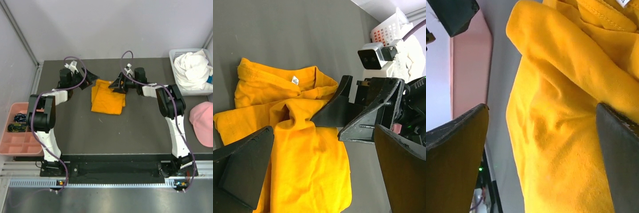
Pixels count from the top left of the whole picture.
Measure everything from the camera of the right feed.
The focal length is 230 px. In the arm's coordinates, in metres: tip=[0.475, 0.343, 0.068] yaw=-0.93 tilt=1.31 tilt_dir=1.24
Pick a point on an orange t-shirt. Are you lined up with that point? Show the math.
Orange t-shirt: at (577, 115)
Spot straight below the gripper: (560, 106)
Error right in the image: about 0.009 m
Error up in the image: about -0.006 m
Image right, in the arm's axes = (cos(yaw), sin(yaw)) = (cos(-0.93), sin(-0.93)) = (0.598, -0.802)
Image up, in the arm's axes = (-sin(yaw), cos(yaw)) = (0.802, 0.598)
Move = error right * image right + error up * image up = 0.009 * (0.598, -0.802) + (-0.006) * (0.802, 0.598) = (0.001, -0.011) m
New position = tip + move = (0.475, 0.343) + (0.001, -0.011) = (0.476, 0.332) m
Distance to move = sqrt(0.001^2 + (-0.011)^2) = 0.011 m
Lined up (within 0.02 m)? 0.011 < 0.02, so yes
